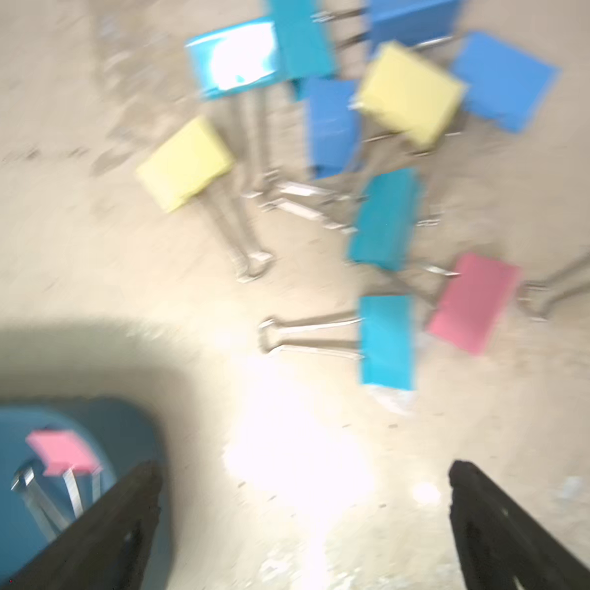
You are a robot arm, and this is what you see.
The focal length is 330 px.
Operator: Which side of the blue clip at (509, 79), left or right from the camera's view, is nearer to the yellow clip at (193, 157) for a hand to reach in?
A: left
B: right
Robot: A
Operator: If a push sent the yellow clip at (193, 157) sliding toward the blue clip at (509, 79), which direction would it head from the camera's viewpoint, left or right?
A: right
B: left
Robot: A
